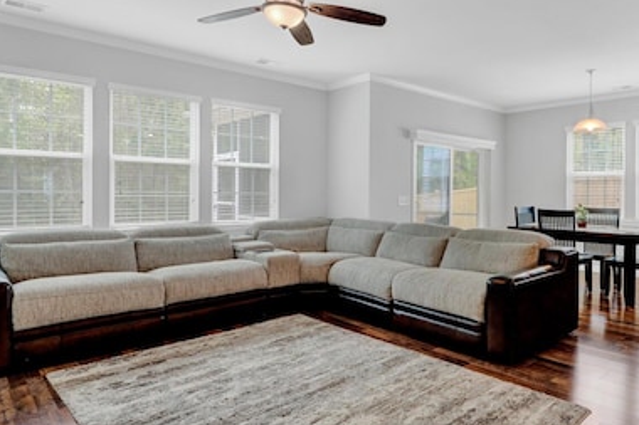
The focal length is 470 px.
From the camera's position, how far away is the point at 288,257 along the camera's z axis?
15.5 ft

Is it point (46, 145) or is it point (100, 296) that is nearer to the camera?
point (100, 296)

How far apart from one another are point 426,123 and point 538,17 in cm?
284

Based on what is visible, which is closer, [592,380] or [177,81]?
[592,380]

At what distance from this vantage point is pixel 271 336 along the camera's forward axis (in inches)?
156

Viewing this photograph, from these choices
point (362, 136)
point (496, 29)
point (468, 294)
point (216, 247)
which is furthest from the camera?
point (362, 136)

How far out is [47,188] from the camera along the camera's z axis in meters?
4.64

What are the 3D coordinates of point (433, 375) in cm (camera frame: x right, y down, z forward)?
(76, 107, 303)

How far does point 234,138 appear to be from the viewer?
576 centimetres

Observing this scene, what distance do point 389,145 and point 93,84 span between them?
3380 millimetres

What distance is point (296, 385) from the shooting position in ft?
9.72

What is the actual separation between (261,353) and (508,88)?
5026 millimetres

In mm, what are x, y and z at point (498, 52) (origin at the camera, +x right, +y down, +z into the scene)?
(1925, -1708, 4831)

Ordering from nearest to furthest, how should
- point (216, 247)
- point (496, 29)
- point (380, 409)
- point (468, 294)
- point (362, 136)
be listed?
point (380, 409), point (468, 294), point (496, 29), point (216, 247), point (362, 136)

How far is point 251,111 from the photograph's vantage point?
5.89 metres

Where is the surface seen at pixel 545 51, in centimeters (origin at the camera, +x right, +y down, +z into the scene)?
(239, -170, 470)

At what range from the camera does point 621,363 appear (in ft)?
10.2

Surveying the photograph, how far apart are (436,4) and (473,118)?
13.1 ft

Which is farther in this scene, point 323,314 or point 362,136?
point 362,136

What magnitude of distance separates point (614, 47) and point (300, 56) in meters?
3.30

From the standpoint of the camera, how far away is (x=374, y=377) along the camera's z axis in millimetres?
3039

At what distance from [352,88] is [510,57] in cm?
205

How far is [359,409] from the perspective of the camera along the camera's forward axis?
2.61 meters
